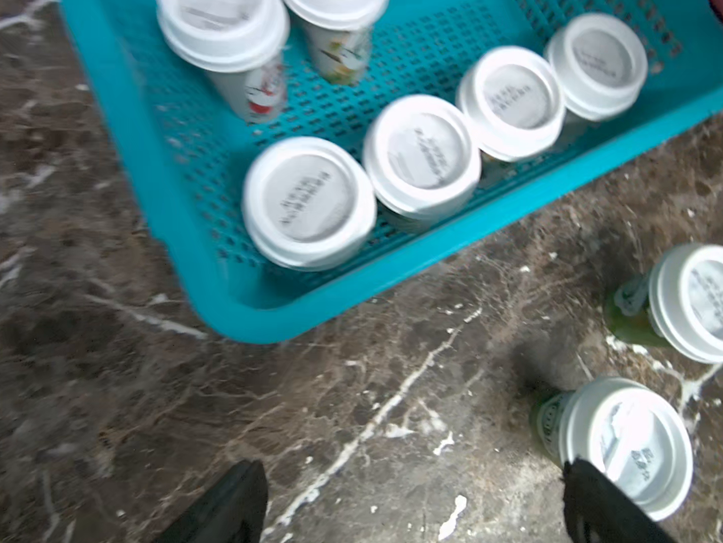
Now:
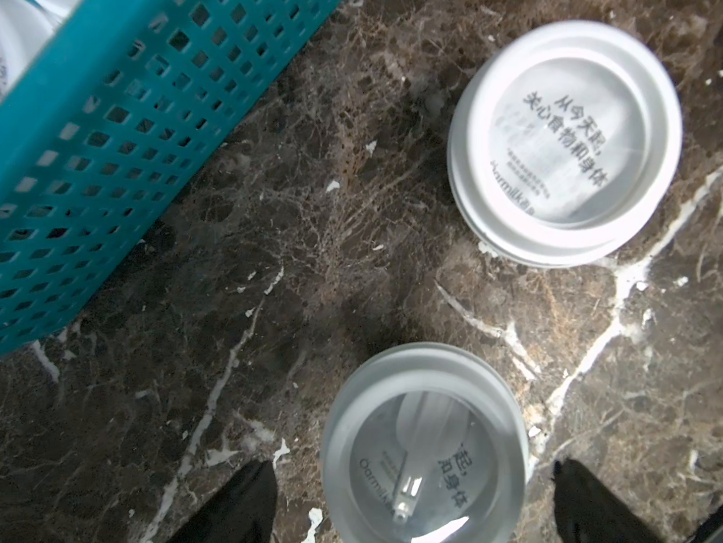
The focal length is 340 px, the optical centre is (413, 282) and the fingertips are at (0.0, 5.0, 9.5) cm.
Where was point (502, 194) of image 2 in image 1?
[690, 308]
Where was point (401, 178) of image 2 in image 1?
[567, 280]
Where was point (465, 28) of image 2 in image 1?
[616, 213]
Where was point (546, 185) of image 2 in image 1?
[700, 314]
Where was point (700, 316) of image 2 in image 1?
out of view
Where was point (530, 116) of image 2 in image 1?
[693, 279]
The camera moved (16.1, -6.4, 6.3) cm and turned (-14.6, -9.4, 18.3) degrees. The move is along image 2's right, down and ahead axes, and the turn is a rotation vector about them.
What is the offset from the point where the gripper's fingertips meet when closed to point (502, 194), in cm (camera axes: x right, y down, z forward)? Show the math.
Match in image 1: (690, 308)
Lens distortion: small
Corrected for the turn = (690, 308) rotated by (14.6, 9.4, -18.3) degrees = (794, 98)
Disparity in x = 794 - 502 = 292 px
Pixels from centre = 794 - 413 = 381 px
Depth = (focal length × move right - pixels from centre × move ahead) / disparity = (340 × 16.1 - 381 × 6.3) / 292 = (5474 - 2400.3) / 292 = 3073.7 / 292 = 10.5 cm
Right of the camera ≈ 2.8 cm
Down from the camera ≈ -2.5 cm
From the fingertips = (right, down, depth) - fingertips = (2.8, -2.5, 10.5) - (0.0, 5.0, 9.5) = (2.8, -7.5, 1.0) cm
Between the fingers? no
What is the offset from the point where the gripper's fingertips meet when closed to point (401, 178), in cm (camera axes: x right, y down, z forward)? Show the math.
Match in image 1: (567, 280)
Lens distortion: small
Corrected for the turn = (567, 280) rotated by (14.6, 9.4, -18.3) degrees = (626, 121)
Disparity in x = 626 - 401 = 225 px
Pixels from centre = 626 - 413 = 213 px
Depth = (focal length × move right - pixels from centre × move ahead) / disparity = (340 × 16.1 - 213 × 6.3) / 225 = (5474 - 1341.9) / 225 = 4132.1 / 225 = 18.4 cm
Right of the camera ≈ -0.7 cm
Down from the camera ≈ -5.3 cm
From the fingertips = (right, down, depth) - fingertips = (-0.7, -5.3, 18.4) - (0.0, 5.0, 9.5) = (-0.7, -10.3, 8.9) cm
Between the fingers? no
